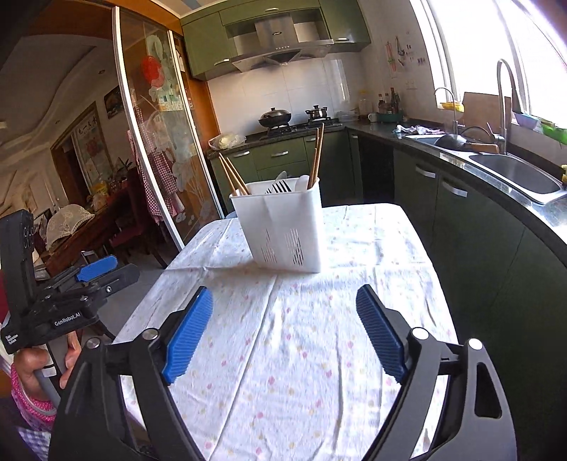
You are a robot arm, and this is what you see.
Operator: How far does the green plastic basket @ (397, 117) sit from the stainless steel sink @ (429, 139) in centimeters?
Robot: 87.1 cm
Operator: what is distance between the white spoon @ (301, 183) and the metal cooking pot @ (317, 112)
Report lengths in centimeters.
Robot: 189.6 cm
